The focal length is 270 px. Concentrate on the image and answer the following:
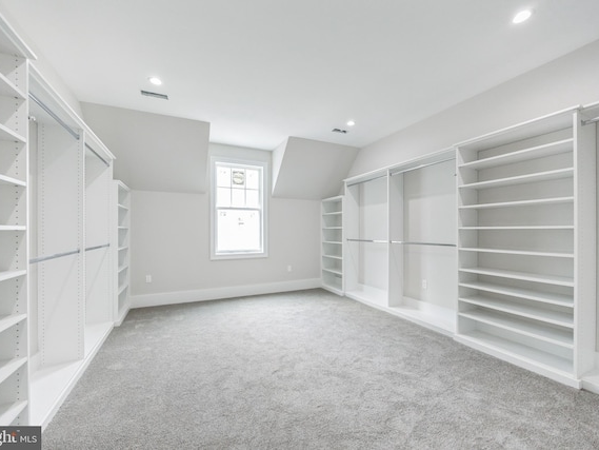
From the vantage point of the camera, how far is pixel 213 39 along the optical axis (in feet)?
6.94

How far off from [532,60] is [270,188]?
152 inches

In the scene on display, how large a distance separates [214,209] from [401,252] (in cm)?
315

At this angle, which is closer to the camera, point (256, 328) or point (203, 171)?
point (256, 328)

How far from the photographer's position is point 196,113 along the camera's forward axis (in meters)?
3.47

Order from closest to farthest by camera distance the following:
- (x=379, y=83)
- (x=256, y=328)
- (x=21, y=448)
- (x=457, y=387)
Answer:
1. (x=21, y=448)
2. (x=457, y=387)
3. (x=379, y=83)
4. (x=256, y=328)

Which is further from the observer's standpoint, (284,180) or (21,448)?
(284,180)

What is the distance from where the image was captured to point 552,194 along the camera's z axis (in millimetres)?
2406

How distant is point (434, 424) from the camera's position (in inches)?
63.6

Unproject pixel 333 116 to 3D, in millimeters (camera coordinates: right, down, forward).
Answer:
(448, -1425, 3577)

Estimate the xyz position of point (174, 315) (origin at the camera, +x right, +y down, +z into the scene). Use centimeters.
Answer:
(-171, 124, 378)

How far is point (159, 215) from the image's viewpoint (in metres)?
4.39

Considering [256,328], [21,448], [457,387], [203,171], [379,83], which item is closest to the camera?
[21,448]

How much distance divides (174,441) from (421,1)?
9.85ft

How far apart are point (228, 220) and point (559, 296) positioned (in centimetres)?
444

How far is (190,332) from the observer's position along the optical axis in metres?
3.16

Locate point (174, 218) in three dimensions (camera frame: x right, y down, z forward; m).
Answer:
(-2.03, -0.10, 4.48)

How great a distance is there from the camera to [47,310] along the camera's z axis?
7.40 ft

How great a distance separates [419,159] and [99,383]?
378cm

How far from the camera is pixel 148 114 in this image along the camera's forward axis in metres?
3.48

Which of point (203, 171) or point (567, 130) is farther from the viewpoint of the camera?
point (203, 171)

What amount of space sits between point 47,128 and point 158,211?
219cm

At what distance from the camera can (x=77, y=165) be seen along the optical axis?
231 centimetres
